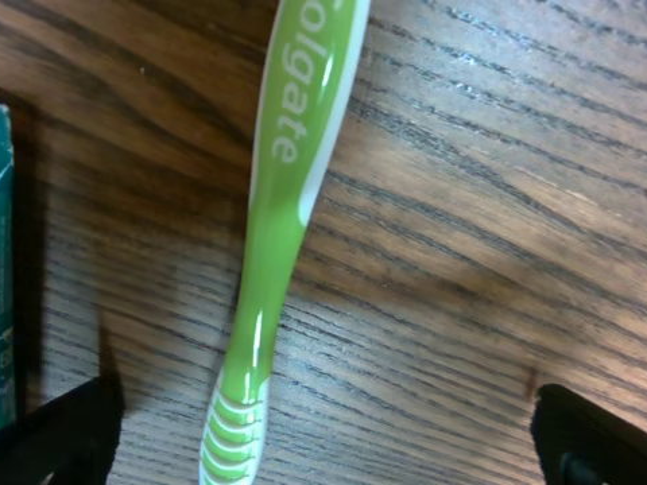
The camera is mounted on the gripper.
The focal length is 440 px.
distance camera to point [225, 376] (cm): 8.7
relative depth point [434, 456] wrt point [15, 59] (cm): 3.7
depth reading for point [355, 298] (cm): 8.9
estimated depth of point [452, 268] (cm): 8.7
